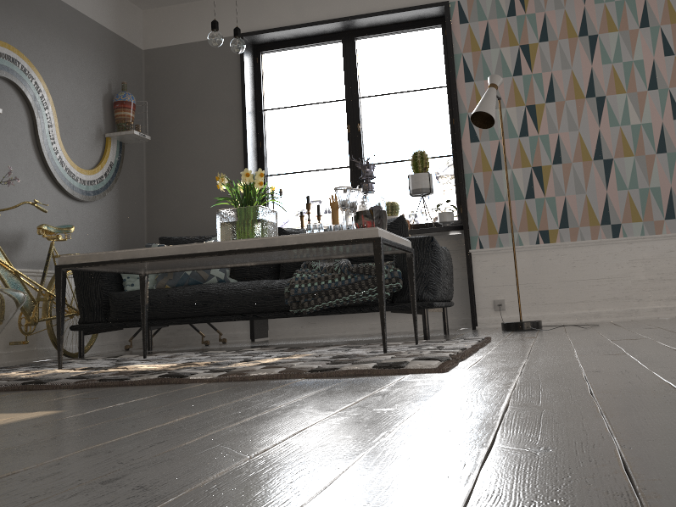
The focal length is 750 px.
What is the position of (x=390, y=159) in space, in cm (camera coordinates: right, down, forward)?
(267, -476, 3780)

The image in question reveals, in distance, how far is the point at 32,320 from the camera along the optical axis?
477cm

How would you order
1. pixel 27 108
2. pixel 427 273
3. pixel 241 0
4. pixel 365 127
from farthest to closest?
pixel 365 127
pixel 241 0
pixel 27 108
pixel 427 273

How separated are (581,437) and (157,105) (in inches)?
240

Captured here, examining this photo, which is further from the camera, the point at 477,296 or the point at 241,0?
the point at 241,0

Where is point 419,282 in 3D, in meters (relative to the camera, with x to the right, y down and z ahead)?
(0.45, 0.16, 4.20)

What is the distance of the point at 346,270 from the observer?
4.28 metres

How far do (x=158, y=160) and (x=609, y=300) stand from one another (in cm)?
389

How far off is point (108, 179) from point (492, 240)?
3047 mm

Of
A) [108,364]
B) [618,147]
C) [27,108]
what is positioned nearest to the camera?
[108,364]

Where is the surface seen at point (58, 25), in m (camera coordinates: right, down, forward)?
(-2.07, -1.69, 5.50)

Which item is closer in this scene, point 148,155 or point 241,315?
point 241,315

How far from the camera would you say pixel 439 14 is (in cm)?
609

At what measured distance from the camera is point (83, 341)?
15.6 ft

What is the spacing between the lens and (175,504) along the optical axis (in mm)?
816

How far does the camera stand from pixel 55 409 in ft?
6.10

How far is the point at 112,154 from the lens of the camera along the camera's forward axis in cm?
604

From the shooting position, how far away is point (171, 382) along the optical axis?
2405 mm

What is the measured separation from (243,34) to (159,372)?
4.41 m

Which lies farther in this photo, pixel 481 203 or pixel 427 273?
pixel 481 203

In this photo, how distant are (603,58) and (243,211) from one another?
11.6 ft

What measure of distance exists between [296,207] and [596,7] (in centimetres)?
3371

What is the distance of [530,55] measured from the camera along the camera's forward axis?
5721 millimetres
